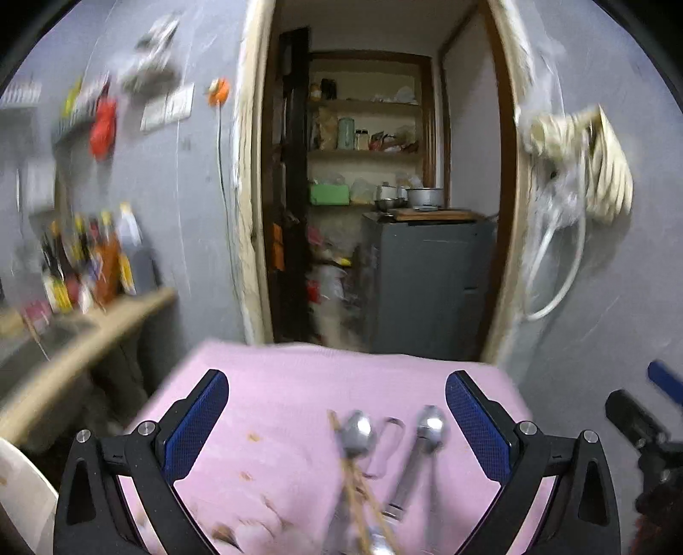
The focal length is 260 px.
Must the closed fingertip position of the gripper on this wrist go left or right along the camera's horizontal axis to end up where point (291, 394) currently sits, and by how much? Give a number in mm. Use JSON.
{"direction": "left", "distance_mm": 56}

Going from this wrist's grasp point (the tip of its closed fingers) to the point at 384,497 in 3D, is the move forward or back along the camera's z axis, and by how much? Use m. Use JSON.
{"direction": "forward", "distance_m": 0.055}

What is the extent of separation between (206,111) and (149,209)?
0.303 meters

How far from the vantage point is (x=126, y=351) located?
57.4cm

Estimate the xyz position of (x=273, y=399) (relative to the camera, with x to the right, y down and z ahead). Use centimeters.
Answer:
(-7.8, 12.4, 29.6)

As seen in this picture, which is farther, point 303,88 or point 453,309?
point 303,88

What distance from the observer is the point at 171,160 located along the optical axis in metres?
0.503

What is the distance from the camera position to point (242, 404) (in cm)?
28.2

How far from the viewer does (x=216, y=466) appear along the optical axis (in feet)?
0.667

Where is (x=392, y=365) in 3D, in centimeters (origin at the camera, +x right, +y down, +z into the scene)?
(7.7, 9.6, 35.9)

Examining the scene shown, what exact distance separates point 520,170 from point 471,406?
714 mm

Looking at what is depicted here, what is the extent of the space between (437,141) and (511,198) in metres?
1.194

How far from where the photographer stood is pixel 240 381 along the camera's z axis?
317 mm

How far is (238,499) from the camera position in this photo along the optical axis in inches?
6.86

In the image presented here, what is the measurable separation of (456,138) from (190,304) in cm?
159.2

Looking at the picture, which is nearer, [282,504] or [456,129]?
[282,504]

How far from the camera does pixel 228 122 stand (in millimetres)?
477

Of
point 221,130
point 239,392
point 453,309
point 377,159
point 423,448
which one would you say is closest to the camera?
point 423,448

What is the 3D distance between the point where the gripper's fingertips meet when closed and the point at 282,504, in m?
0.163

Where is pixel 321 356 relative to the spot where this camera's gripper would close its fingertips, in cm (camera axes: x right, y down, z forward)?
(-2.4, 5.2, 24.7)

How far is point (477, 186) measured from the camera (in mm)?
1081

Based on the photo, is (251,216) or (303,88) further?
(303,88)

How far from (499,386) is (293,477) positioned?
298mm

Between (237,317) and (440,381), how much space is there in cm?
53.1

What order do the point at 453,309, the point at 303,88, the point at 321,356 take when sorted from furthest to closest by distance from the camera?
the point at 303,88 → the point at 453,309 → the point at 321,356

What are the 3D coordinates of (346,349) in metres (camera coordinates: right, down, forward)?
(0.058, 0.345, 1.724)

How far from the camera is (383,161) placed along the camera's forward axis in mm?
1704
